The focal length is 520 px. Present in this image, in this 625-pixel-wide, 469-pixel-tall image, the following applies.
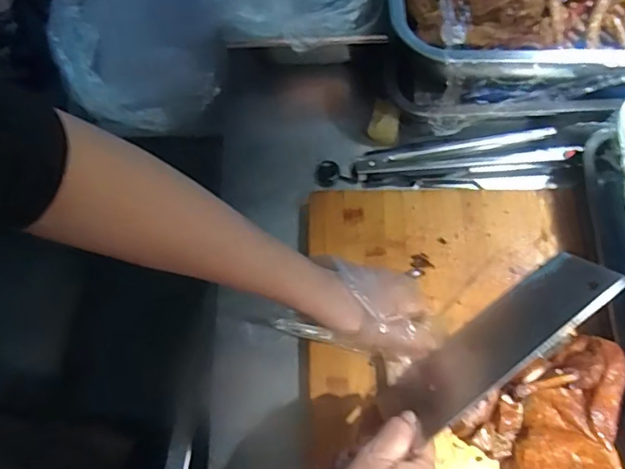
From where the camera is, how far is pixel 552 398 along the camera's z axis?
0.397 m

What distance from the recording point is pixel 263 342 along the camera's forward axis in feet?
1.585

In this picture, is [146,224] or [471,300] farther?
[471,300]

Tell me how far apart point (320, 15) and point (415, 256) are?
246 mm

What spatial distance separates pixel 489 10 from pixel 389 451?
0.445m

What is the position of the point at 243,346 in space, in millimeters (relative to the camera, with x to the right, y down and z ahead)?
(-63, 106, 490)

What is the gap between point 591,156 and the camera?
0.511m

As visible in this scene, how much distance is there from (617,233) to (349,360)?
324mm

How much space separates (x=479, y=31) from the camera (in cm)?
52.1

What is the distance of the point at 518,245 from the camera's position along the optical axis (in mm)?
479

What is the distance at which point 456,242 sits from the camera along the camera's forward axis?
0.485m

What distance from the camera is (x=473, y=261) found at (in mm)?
477

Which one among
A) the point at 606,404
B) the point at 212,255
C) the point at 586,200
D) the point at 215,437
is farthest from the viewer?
the point at 586,200

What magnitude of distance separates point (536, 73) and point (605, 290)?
0.799ft

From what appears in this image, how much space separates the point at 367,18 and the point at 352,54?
0.050m

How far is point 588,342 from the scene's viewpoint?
1.322ft

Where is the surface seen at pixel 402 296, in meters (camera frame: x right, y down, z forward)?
(0.072, 0.050, 0.403)

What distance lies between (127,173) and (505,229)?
1.123 feet

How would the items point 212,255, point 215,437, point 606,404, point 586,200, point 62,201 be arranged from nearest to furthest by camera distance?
1. point 62,201
2. point 212,255
3. point 606,404
4. point 215,437
5. point 586,200

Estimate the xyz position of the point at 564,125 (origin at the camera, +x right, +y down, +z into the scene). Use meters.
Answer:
(0.260, -0.111, 0.521)

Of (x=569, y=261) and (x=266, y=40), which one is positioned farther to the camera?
(x=266, y=40)

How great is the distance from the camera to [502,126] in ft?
1.726

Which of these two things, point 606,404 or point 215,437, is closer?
point 606,404
